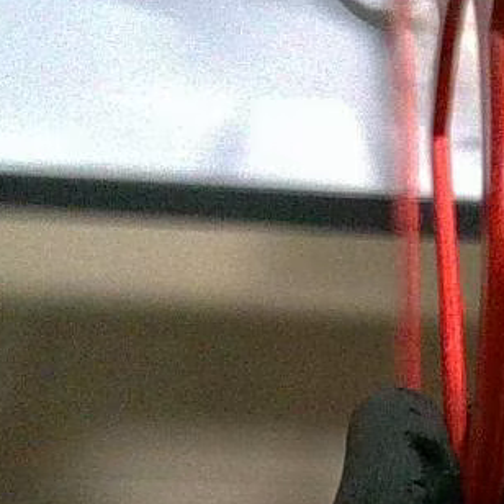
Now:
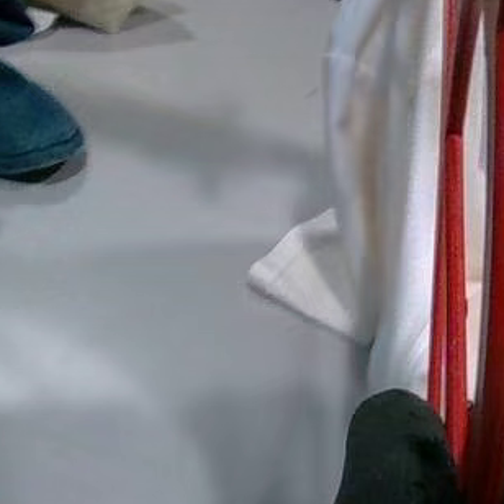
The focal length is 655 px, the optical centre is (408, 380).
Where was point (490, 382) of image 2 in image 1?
on the gripper
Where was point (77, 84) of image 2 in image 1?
out of view
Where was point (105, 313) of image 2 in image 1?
out of view
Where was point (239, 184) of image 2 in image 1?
out of view
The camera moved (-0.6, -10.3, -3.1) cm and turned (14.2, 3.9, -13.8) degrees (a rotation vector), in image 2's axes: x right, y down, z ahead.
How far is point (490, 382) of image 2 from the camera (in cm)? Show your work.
In image 1: it moves with the camera, so can't triangulate
Depth ≈ 6.2 cm
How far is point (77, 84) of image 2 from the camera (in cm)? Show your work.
In image 1: out of view, so can't triangulate
Depth ≈ 38.9 cm
